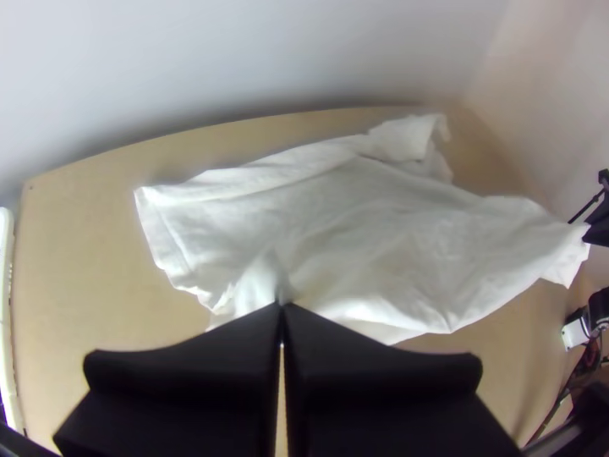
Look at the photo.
Question: How do the surface at 41,284 and the surface at 509,307 compare, which is closer to the camera?
Answer: the surface at 41,284

Question: Are the camera and the surface at 97,78 separated by more than 200 mm?
Answer: yep

Question: Which is the closer of the two, the surface at 456,113 or the surface at 48,167?
Answer: the surface at 48,167

Question: What's the z-distance of the surface at 214,113 from the camera?
Answer: 695 mm

Question: For the log: distance between the surface at 41,284 and the surface at 509,307?
Answer: 754 mm

Question: depth of the surface at 100,141
Answer: 588 mm

